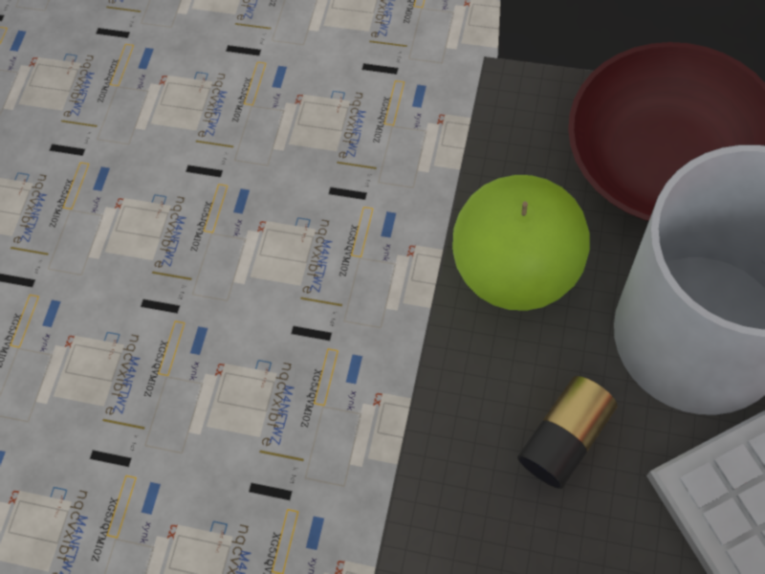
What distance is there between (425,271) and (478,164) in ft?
3.26

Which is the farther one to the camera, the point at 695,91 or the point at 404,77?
the point at 404,77

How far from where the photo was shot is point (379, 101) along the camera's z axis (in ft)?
5.52

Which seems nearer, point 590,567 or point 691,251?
point 590,567

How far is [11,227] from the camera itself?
163.9 centimetres

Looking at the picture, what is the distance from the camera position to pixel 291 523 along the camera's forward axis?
140.7cm

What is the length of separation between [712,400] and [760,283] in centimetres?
8.1

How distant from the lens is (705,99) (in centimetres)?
55.2

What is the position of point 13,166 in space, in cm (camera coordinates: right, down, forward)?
(-63.9, -20.8, 168.7)

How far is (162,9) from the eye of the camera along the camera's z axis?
1799 millimetres

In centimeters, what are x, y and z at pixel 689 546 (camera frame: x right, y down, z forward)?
(14.7, 12.4, 46.5)

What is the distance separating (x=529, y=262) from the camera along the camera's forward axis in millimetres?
467

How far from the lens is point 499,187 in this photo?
1.583ft

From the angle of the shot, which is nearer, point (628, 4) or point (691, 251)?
point (691, 251)

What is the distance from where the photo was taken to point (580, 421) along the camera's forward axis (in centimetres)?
46.7

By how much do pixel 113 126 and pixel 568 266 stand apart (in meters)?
1.38

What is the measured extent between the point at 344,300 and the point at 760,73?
873 mm
